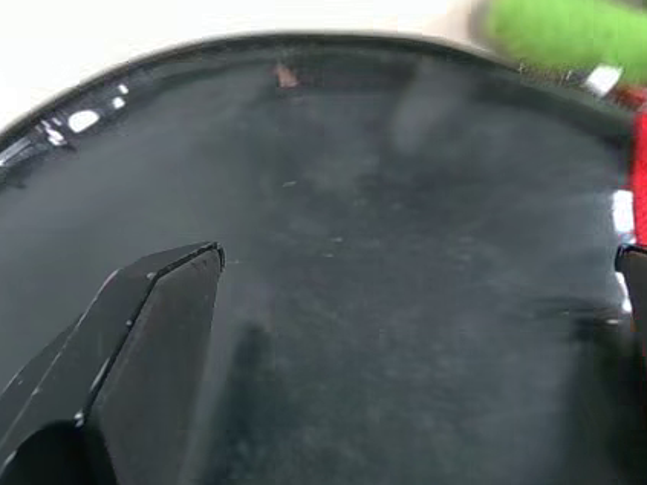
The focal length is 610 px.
Out of the spot at (485, 247) and the spot at (393, 71), the one further from the camera is the spot at (393, 71).
Along the camera's viewing axis, the spot at (588, 143) is five inches out.
Relative to the camera, the spot at (288, 101) sits at a depth of six inches.
Comparing the spot at (68, 166) and the spot at (240, 334), the smaller distance from the camera belongs to the spot at (240, 334).
The straight-line distance between the spot at (485, 247) and the spot at (288, 101) is two inches.
